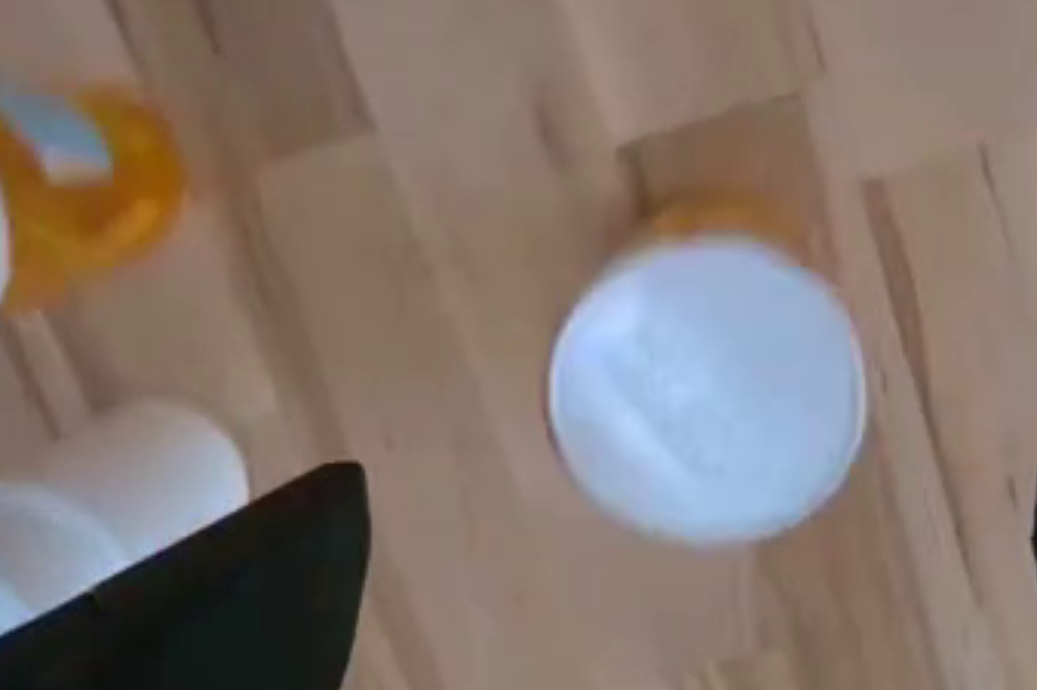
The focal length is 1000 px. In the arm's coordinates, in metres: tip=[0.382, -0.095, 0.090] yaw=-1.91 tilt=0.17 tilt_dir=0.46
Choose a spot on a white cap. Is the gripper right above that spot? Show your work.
White cap: at (704, 391)
Spot straight below the gripper: (724, 411)
Offset right in the picture: about -0.002 m
Offset up in the picture: about 0.003 m
Picture right, in the arm's axes = (cos(yaw), sin(yaw)) = (cos(-1.91), sin(-1.91)) = (-0.333, -0.943)
Picture up, in the arm's axes = (-sin(yaw), cos(yaw)) = (0.943, -0.333)
Move = offset right * picture right + offset up * picture up = -0.002 * (-0.333, -0.943) + 0.003 * (0.943, -0.333) = (0.003, 0.001) m
New position = tip + move = (0.382, -0.095) + (0.003, 0.001) = (0.385, -0.094) m
Distance to move = sqrt(0.003^2 + 0.001^2) = 0.003 m
Lined up (within 0.02 m)? 0.003 < 0.02, so yes
